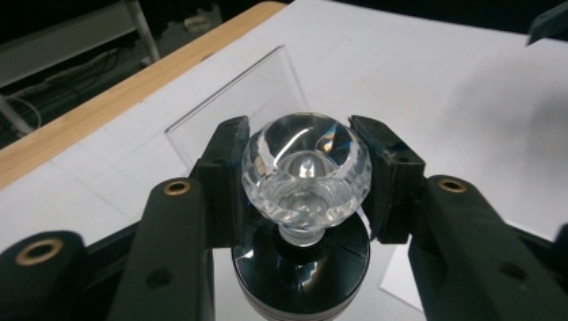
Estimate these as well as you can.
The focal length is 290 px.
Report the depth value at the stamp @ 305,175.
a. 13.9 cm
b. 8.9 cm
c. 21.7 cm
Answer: b.
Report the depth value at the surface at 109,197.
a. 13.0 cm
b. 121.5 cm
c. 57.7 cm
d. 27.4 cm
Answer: d.
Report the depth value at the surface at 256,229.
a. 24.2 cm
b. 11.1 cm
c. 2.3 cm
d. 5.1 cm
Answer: b.
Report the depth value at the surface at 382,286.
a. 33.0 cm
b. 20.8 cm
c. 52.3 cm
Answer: b.
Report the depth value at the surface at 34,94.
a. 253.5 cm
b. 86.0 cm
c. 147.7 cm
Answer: c.
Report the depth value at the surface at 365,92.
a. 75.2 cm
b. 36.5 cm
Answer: b.
